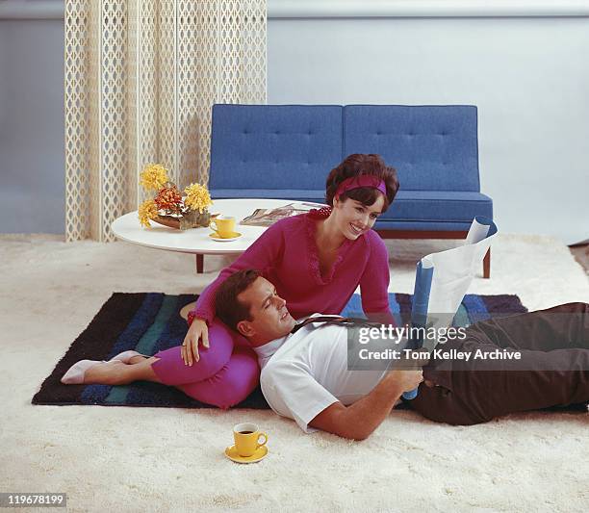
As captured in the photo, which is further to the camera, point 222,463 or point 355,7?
point 355,7

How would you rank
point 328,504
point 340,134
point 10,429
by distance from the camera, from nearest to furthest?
point 328,504 < point 10,429 < point 340,134

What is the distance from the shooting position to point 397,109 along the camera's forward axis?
5207mm

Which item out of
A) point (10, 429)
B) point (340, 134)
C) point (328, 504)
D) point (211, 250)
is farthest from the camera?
point (340, 134)

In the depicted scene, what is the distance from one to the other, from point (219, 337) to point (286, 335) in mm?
213

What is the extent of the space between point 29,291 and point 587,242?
10.3 feet

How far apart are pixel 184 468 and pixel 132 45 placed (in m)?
3.22

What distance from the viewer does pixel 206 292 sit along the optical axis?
294 cm

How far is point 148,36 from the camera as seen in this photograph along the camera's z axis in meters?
5.20

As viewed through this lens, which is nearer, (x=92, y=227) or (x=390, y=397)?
(x=390, y=397)

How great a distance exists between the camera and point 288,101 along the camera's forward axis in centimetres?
561

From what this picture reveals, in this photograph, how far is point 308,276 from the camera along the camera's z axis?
298 cm

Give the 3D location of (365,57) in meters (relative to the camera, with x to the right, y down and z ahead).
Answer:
(0.42, -1.17, 5.52)

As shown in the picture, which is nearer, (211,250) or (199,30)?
(211,250)

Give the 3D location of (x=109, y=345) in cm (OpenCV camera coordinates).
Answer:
(-67, 32, 340)

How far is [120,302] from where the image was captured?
3.96m

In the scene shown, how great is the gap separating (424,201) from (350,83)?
1.24m

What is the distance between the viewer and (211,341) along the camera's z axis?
2.81 m

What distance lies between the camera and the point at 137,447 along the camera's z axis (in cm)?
256

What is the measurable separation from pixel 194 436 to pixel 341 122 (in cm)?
292

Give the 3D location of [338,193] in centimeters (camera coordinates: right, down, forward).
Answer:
(13, -19, 285)

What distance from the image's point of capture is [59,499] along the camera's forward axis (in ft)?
7.34

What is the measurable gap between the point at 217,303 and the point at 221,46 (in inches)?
109
